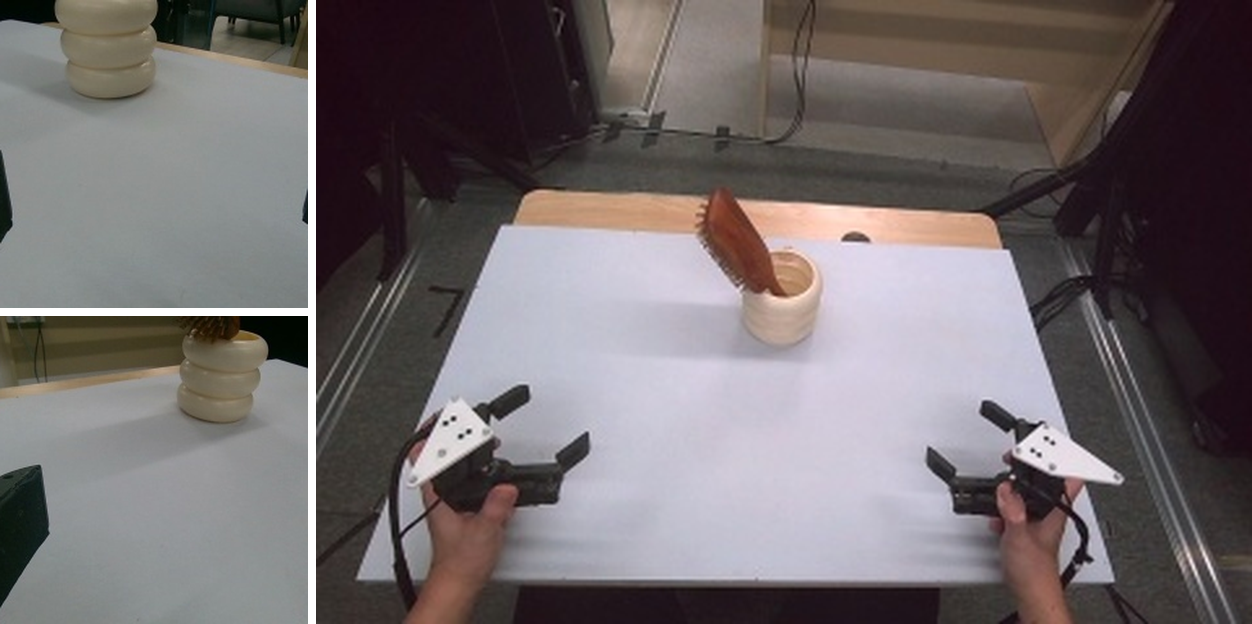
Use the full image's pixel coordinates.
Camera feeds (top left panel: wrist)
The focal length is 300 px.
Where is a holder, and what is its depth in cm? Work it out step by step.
Position in the image: (108, 46)
Edge pixels: (62, 49), (153, 49)
Span in pixels = 153 − 62 = 91 px
Physical span ≈ 9.4 cm
Depth = focal length × physical span ÷ span in pixels = 300 × 9.4 ÷ 91 = 31.0 cm
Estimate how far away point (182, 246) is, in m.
0.169
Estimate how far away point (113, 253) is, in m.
0.165
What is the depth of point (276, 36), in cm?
327.1
